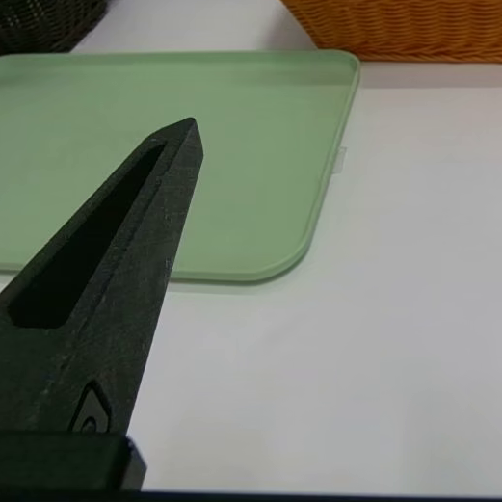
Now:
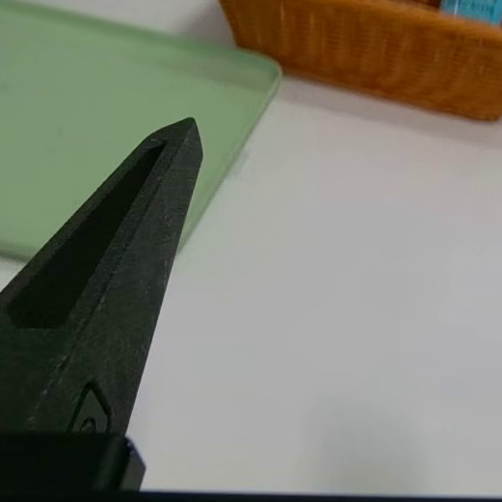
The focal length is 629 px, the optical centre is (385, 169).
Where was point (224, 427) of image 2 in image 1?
[368, 385]
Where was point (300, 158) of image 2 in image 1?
[390, 141]
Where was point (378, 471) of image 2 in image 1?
[491, 402]
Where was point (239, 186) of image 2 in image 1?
[343, 181]
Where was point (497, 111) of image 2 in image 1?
out of view
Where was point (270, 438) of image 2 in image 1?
[403, 389]
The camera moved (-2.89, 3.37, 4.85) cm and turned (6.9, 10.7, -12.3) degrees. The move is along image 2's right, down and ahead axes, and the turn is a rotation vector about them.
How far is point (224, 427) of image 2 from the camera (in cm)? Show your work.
Match in image 1: (368, 385)
Lens distortion: small
Without the rotation = (368, 385) rotated by (-6.9, -10.7, 12.3) degrees = (187, 459)
Parallax in x = 187 - 224 = -37 px
Pixels from centre = 187 - 385 = -198 px
Depth = (focal length * move right - pixels from centre * move ahead) / parallax = (629 * (-2.89) - (-198) * 4.85) / (-37) = (-1817.81 - (-960.3)) / (-37) = -857.51 / (-37) = 23.2 cm
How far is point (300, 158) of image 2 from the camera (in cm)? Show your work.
Match in image 1: (390, 141)
Lens distortion: small
Without the rotation = (390, 141) rotated by (-6.9, -10.7, 12.3) degrees = (270, 206)
Parallax in y = 206 - 158 = 48 px
Pixels from centre = 206 - 169 = 37 px
Depth = (focal length * move down - pixels from centre * move ahead) / parallax = (629 * 3.37 - 37 * 4.85) / 48 = (2119.73 - 179.45) / 48 = 1940.28 / 48 = 40.4 cm
